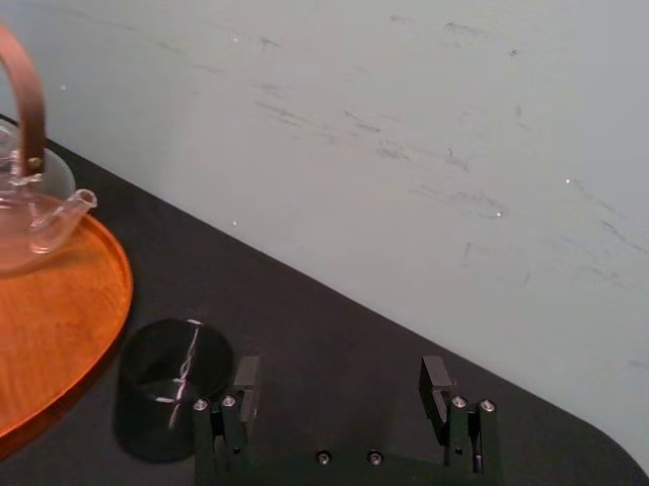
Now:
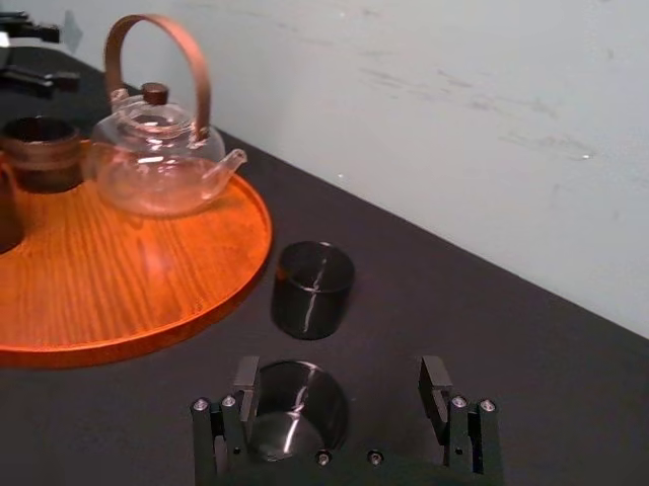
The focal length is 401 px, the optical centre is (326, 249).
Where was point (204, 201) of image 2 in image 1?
[39, 256]
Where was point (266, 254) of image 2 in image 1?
[119, 330]
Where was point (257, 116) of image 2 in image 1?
[134, 149]
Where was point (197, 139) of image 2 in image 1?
[24, 173]
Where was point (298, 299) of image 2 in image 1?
[148, 411]
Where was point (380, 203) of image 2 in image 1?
[280, 256]
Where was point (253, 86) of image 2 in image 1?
[129, 113]
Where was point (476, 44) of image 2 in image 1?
[384, 86]
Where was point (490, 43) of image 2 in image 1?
[399, 87]
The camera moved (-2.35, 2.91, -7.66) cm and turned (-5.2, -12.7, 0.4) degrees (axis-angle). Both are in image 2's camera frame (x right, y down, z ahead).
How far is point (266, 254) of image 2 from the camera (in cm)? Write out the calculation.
In image 1: (119, 330)
Lens distortion: small
Without the rotation = (119, 330) rotated by (5.2, 12.7, -0.4) degrees = (224, 289)
Disparity in x = 224 - 266 = -42 px
Pixels from centre = 224 - 326 = -102 px
Depth = (focal length × move right - pixels from centre × move ahead) / disparity = (401 × (-2.35) - (-102) × (-7.66)) / (-42) = (-942.35 - 781.32) / (-42) = -1723.67 / (-42) = 41.0 cm
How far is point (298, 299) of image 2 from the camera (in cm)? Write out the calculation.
In image 1: (148, 411)
Lens distortion: small
Without the rotation = (148, 411) rotated by (5.2, 12.7, -0.4) degrees = (251, 362)
Disparity in y = 362 - 299 = 63 px
Pixels from centre = 362 - 249 = 113 px
Depth = (focal length × move down - pixels from centre × move ahead) / disparity = (401 × 2.91 - 113 × (-7.66)) / 63 = (1166.91 - (-865.58)) / 63 = 2032.49 / 63 = 32.3 cm
